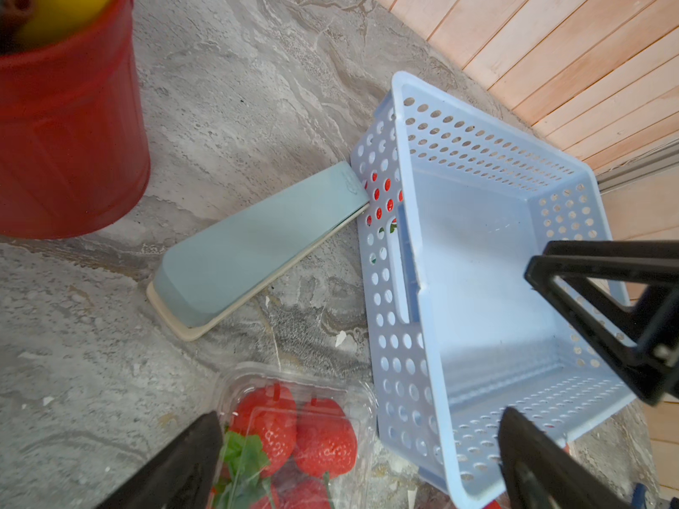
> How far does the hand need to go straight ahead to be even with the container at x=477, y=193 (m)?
I'd say 0.290 m.
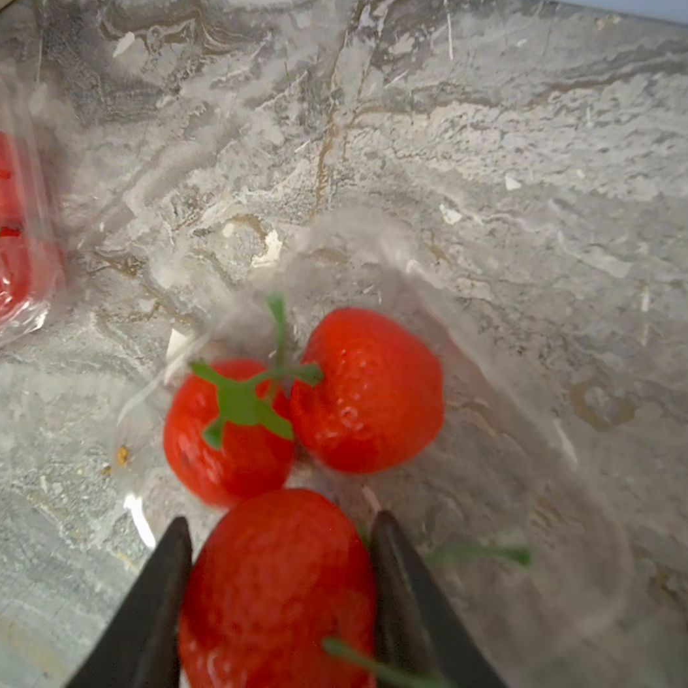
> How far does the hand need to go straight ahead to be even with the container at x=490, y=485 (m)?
I'd say 0.027 m.
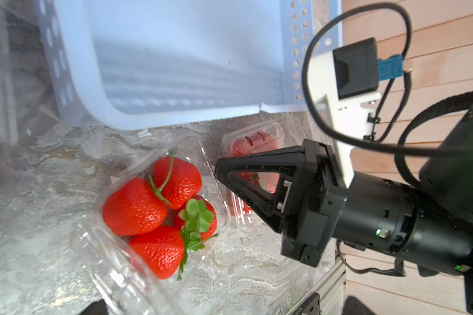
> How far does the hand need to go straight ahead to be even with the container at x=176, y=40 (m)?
I'd say 0.183 m.
